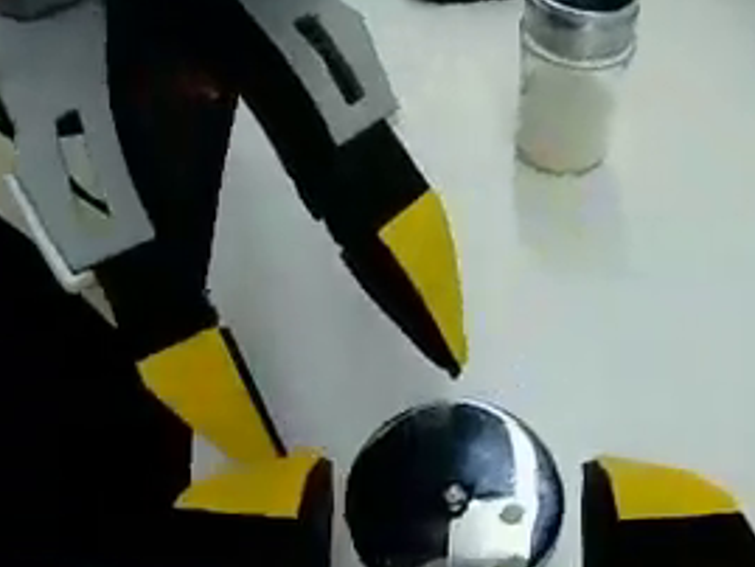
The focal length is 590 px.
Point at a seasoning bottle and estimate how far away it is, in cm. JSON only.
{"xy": [579, 29], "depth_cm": 20.6}
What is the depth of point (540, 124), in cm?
24.9
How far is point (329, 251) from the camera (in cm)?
24.7
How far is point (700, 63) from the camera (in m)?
0.318
